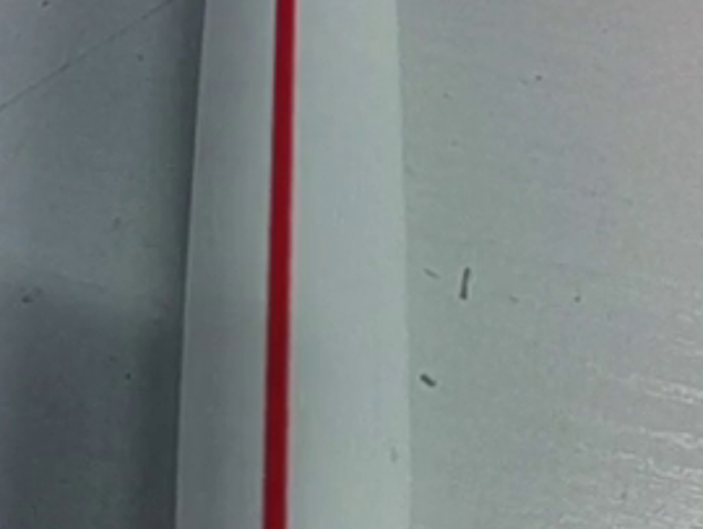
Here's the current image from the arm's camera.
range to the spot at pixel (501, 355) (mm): 109
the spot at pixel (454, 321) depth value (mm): 111
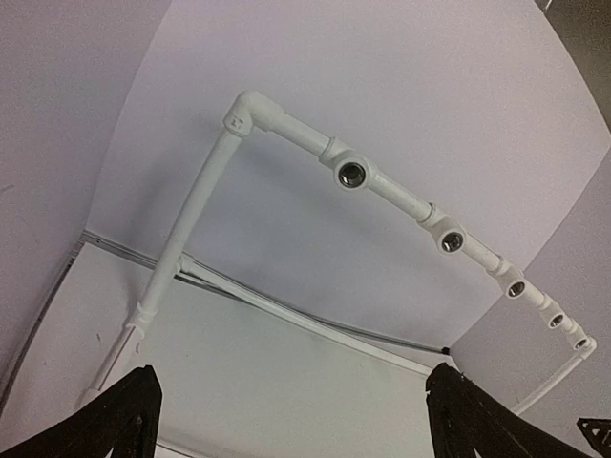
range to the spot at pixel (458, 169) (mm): 644
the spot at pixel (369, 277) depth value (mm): 765
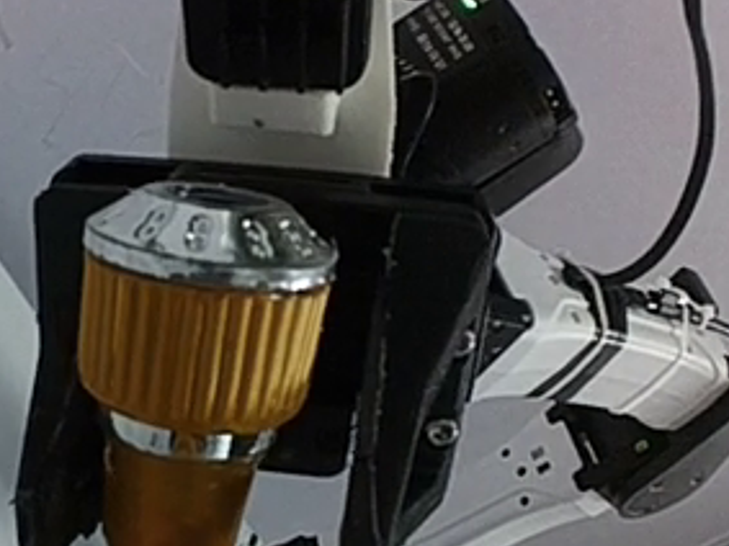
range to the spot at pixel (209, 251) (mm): 115
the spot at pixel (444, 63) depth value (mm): 252
